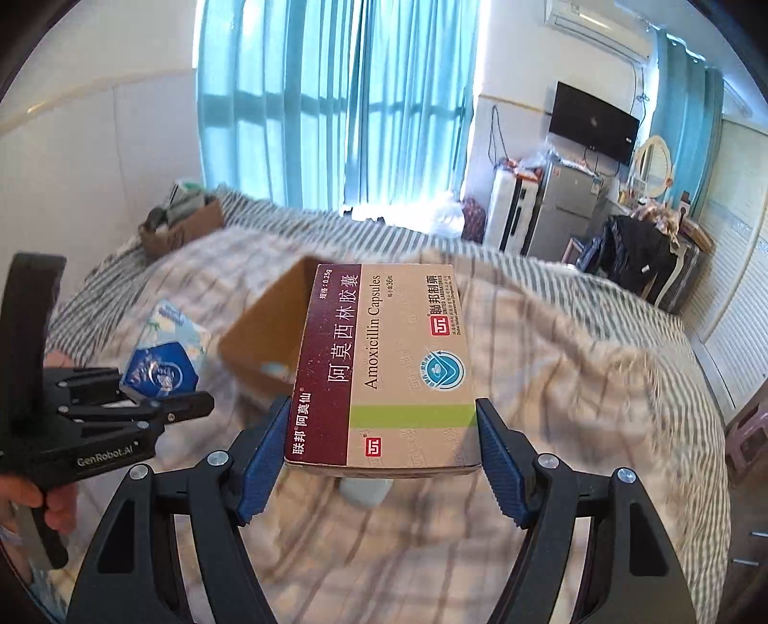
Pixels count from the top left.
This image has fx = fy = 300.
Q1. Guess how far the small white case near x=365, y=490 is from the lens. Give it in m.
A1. Roughly 0.265 m from the viewpoint.

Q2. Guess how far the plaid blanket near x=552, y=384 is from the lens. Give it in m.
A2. Roughly 0.339 m from the viewpoint.

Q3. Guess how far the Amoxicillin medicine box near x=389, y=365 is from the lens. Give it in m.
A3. Roughly 0.121 m from the viewpoint.

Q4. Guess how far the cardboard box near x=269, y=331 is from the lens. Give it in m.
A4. Roughly 0.351 m from the viewpoint.

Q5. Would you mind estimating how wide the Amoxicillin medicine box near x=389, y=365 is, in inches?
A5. Close to 2.8 in.

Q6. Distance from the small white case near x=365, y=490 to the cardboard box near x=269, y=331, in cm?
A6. ~21.8 cm

